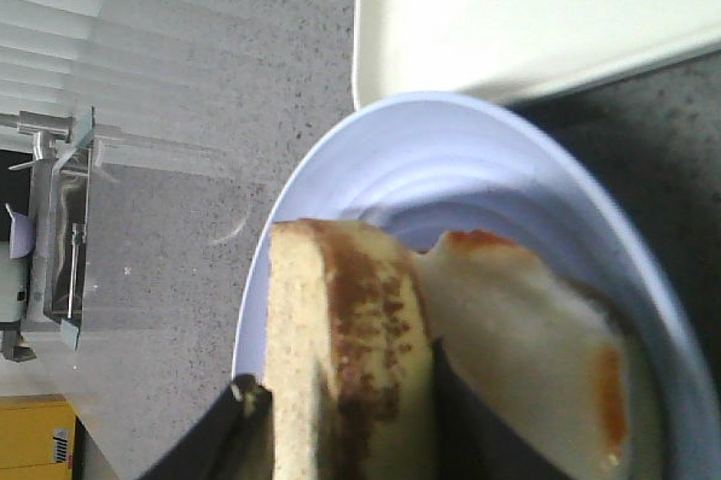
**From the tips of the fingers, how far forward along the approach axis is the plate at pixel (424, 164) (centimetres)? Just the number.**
10.0

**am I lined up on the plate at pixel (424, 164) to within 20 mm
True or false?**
False

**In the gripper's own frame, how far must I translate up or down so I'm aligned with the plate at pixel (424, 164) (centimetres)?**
up 2.8

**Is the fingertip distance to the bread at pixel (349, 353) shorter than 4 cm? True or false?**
True

